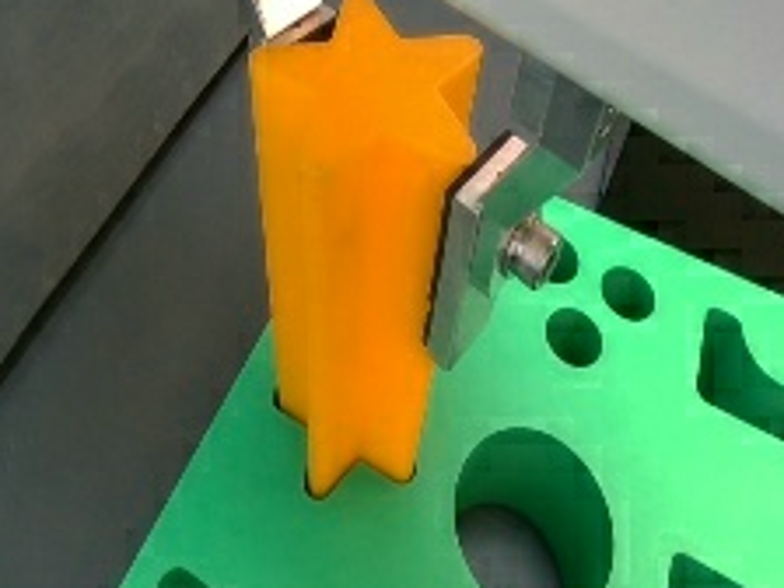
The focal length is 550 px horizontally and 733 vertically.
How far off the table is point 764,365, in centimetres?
About 4.8 cm
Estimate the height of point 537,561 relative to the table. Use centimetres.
About 0.0 cm
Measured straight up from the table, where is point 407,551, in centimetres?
About 5.7 cm
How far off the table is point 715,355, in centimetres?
About 3.3 cm
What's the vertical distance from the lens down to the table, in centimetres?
About 22.6 cm
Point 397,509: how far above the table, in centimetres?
About 5.7 cm
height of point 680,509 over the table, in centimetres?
About 4.9 cm
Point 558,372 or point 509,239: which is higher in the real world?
Point 509,239
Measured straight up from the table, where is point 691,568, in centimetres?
About 4.4 cm
